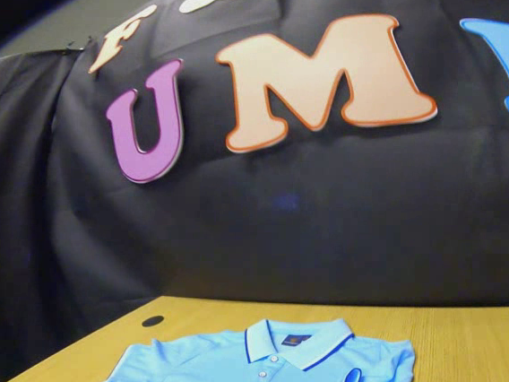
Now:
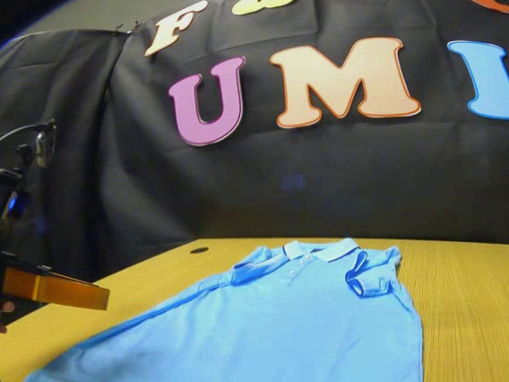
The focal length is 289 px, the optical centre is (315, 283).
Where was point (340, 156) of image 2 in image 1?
[322, 188]
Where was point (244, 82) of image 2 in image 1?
[182, 92]
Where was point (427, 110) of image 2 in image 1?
[447, 112]
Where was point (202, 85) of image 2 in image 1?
[139, 102]
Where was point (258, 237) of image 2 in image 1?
[229, 300]
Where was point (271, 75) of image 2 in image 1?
[217, 78]
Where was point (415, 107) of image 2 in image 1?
[428, 107]
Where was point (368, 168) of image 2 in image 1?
[366, 204]
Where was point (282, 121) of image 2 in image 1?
[234, 142]
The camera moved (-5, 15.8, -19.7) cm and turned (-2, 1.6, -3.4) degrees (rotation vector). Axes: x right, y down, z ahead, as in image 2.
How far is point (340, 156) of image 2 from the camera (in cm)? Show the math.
Same point in image 1: (322, 188)
Lens distortion: too large to triangulate
Depth by eye ≈ 63.6 cm
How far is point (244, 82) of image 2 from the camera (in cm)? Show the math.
Same point in image 1: (182, 92)
Lens distortion: too large to triangulate
Depth by eye ≈ 57.9 cm
